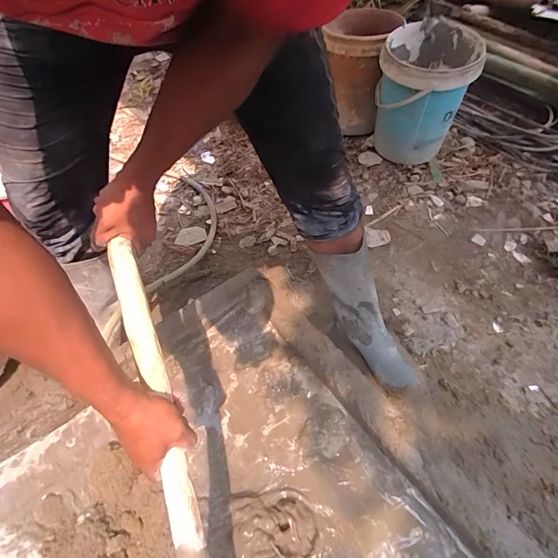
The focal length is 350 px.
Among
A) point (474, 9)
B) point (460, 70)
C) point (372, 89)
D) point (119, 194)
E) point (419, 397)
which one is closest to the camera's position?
point (119, 194)

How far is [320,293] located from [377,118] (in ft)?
2.583

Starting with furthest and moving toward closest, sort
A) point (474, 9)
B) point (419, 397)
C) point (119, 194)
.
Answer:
point (474, 9)
point (419, 397)
point (119, 194)

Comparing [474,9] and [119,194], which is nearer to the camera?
[119,194]

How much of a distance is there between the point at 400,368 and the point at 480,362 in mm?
237

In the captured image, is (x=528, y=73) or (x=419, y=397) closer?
(x=419, y=397)

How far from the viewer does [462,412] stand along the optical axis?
0.801 m

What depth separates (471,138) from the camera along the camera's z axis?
136.0 centimetres

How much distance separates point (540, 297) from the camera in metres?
0.993

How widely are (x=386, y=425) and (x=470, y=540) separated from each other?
21.3 centimetres

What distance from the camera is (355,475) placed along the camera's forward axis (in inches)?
26.86

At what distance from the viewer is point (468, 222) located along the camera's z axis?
3.841 feet

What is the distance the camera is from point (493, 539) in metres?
0.565

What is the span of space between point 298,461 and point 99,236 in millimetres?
552

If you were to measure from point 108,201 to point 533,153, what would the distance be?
152.8 cm

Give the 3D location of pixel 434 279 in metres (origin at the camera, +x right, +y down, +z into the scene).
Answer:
(0.461, 0.001, 1.047)

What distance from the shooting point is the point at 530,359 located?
0.893m

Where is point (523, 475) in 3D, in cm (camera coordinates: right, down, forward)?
(49.7, 40.0, 71.8)

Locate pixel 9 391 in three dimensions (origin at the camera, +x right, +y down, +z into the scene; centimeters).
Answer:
(-66.8, 27.8, 87.6)

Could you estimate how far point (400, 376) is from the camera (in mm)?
804

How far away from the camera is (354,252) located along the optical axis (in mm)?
694

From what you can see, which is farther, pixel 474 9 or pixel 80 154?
pixel 474 9

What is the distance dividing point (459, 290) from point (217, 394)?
0.736 metres
